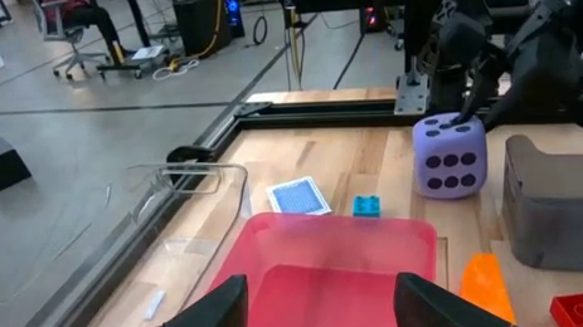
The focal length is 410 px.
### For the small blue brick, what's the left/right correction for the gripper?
83 millimeters to the right.

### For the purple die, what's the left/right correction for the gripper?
171 millimeters to the right.

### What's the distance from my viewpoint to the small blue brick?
491 millimeters.

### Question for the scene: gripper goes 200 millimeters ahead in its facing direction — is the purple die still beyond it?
Yes.

